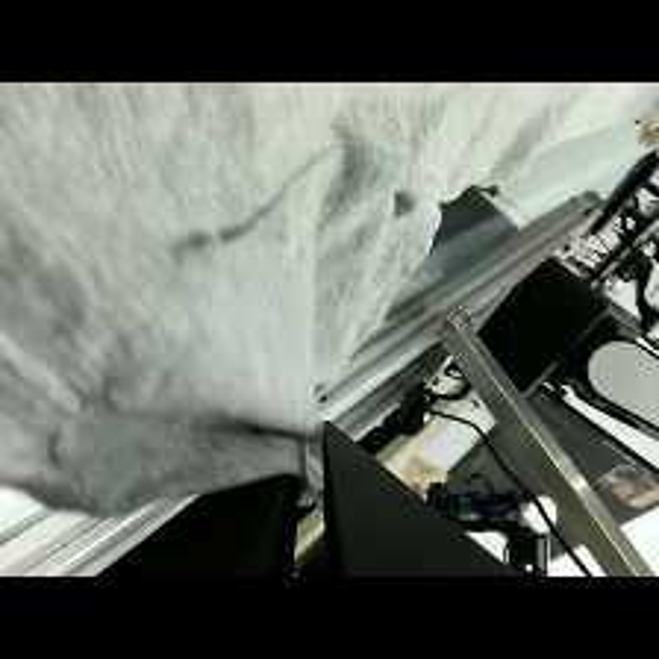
distance from camera to the spot at (x=545, y=369) (mm)? -> 620 millimeters.
So how far away from us is the spot at (x=636, y=275) in this picture (mm)? -> 2755 millimeters.
Along the viewing direction, how far away is the spot at (x=583, y=519) (mm)? -> 409 millimeters.
Depth estimate for the spot at (x=495, y=389), please. Answer in mm. -> 469 millimeters.
Quick one: depth of the spot at (x=539, y=183) (mm)? -> 520 millimeters.
What's the distance from my viewpoint to the spot at (x=504, y=192) (mm)? -> 470 millimeters.
How far into the scene is the spot at (x=392, y=342), counting from the camera (mm)? -> 460 millimeters.
